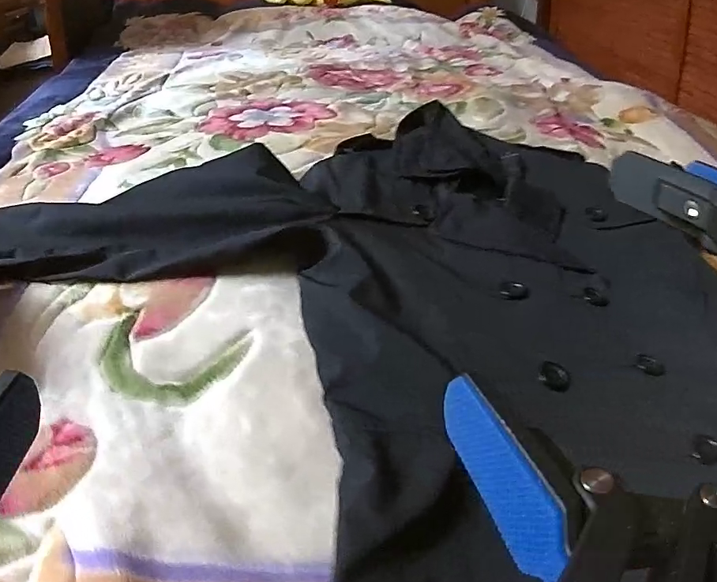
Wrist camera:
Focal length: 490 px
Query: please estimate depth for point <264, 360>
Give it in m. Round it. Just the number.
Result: 0.31
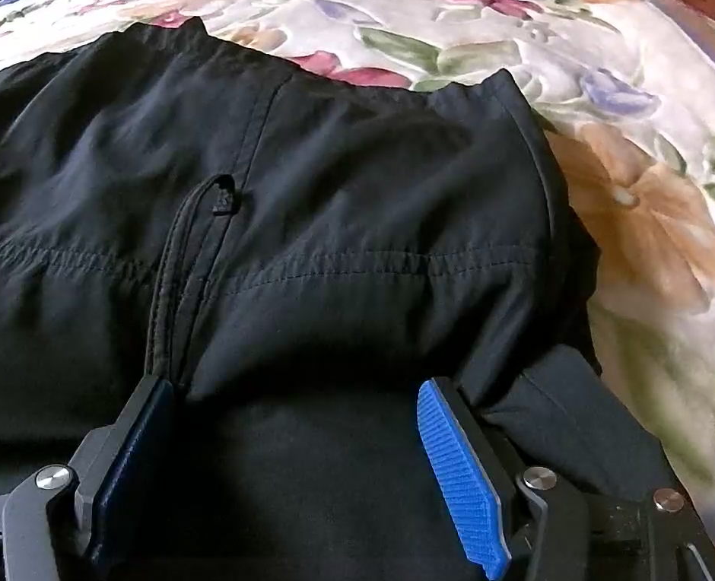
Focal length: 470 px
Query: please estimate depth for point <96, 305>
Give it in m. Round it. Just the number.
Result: 0.13
